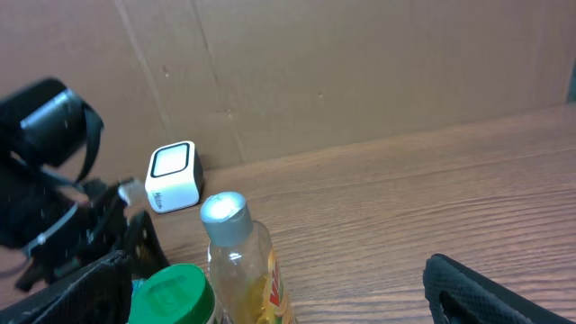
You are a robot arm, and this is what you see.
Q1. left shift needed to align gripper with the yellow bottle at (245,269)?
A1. yes

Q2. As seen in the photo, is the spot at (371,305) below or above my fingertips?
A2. below

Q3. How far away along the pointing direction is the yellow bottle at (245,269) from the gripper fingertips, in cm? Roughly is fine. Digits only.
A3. 7

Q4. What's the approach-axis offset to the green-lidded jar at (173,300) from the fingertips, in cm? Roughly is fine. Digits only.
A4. 9

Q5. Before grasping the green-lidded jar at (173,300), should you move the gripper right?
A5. no

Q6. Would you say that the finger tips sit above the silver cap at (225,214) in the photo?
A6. no

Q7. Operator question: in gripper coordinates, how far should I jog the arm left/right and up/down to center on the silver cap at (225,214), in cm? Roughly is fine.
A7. left: 4, down: 4

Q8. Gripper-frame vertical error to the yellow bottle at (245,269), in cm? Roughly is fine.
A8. down: 7

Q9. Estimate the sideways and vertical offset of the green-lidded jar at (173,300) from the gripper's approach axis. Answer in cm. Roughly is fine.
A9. left: 9, down: 13

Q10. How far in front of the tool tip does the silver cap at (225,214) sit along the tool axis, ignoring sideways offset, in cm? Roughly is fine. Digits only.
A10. 8

